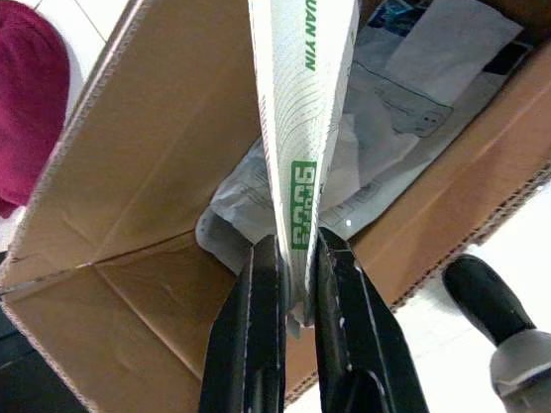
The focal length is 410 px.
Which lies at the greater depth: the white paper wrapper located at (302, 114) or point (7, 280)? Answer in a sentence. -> Depth comparison of the white paper wrapper located at (302, 114) and point (7, 280): the farther is point (7, 280).
